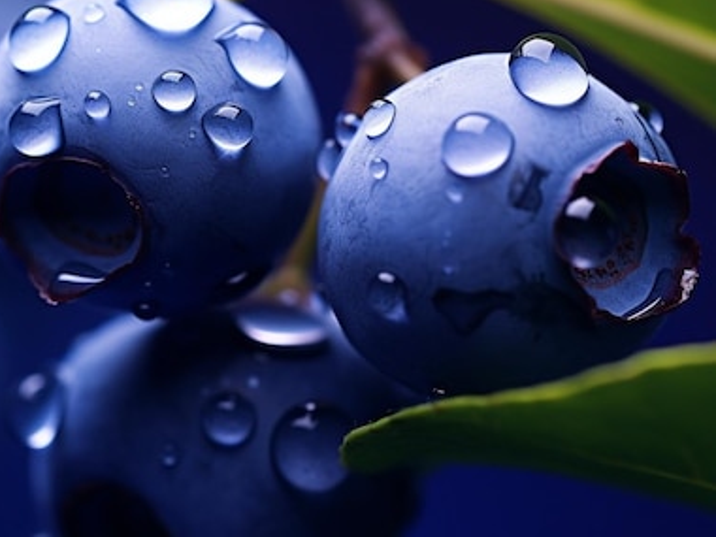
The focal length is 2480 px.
Measure the blueberry near [504, 223] to the surface at [102, 242], straight line. (Unit: centimeters) Reply in plain English. The actual distance between the blueberry near [504, 223] and the surface at [102, 242] is close to 1.7 cm.
How far into the scene is the surface at [140, 48], counting from the camera, in centimeters? Reply in plain English. In this image, the depth of the surface at [140, 48] is roughly 9.7 cm.
Give the depth of the blueberry near [504, 223] relative to the camera. (Unit: centimeters) Reply in plain English. The blueberry near [504, 223] is at a depth of 9.1 cm.
distance camera the surface at [23, 208]
(Unit: centimeters) Reply in plain English. Along the camera's viewing axis, the surface at [23, 208] is 9.8 cm out.
